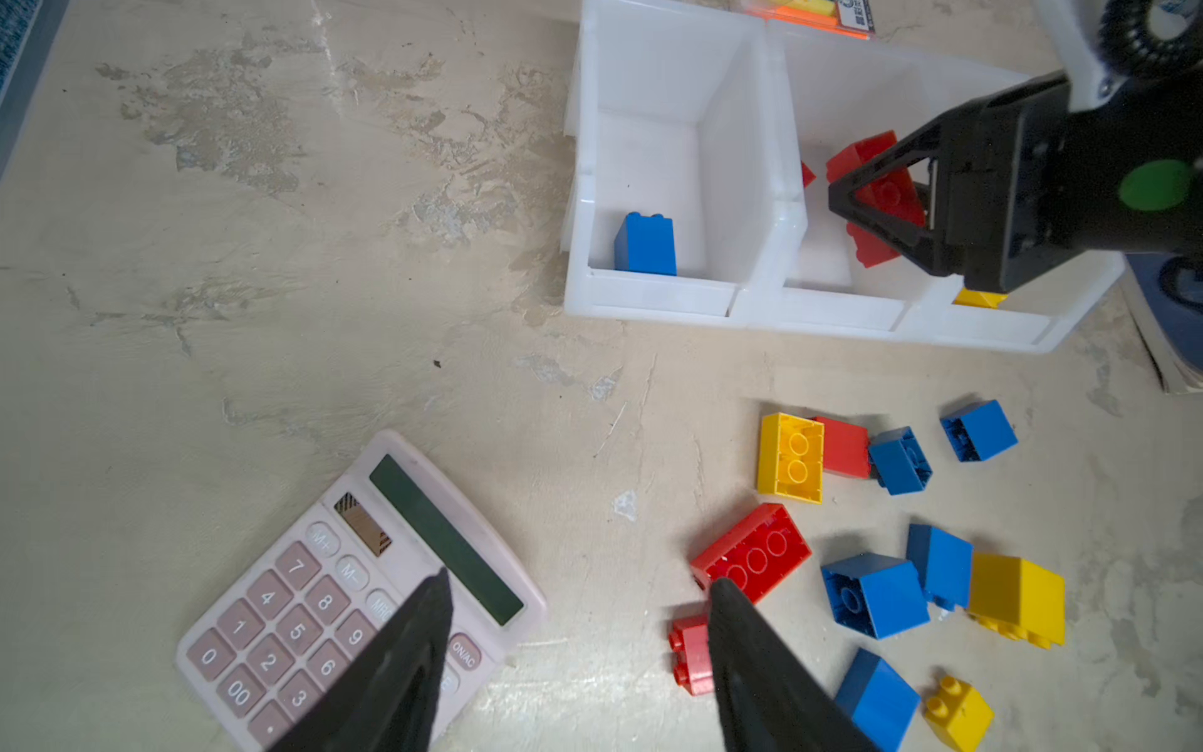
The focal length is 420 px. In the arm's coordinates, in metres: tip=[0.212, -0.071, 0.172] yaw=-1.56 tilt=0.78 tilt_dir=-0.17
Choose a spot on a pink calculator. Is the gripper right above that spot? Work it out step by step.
Pink calculator: pixel (364, 600)
Going straight down, the gripper lands at: (529, 543)
Error right in the picture ≈ -0.081 m
Error up in the picture ≈ -0.020 m
Picture right, in the arm's axes = (cos(yaw), sin(yaw)) = (cos(-1.56), sin(-1.56)) = (0.011, -1.000)
Picture up, in the arm's axes = (-sin(yaw), cos(yaw)) = (1.000, 0.011)
Move = error right * picture right + error up * picture up = -0.081 * (0.011, -1.000) + (-0.020) * (1.000, 0.011) = (-0.021, 0.081) m
Goal = tip + move = (0.212, -0.071) + (-0.021, 0.081) = (0.191, 0.010) m
Length of the move = sqrt((-0.021)^2 + 0.081^2) = 0.084 m
Lined up (within 0.02 m)? 0.084 >= 0.02, so no
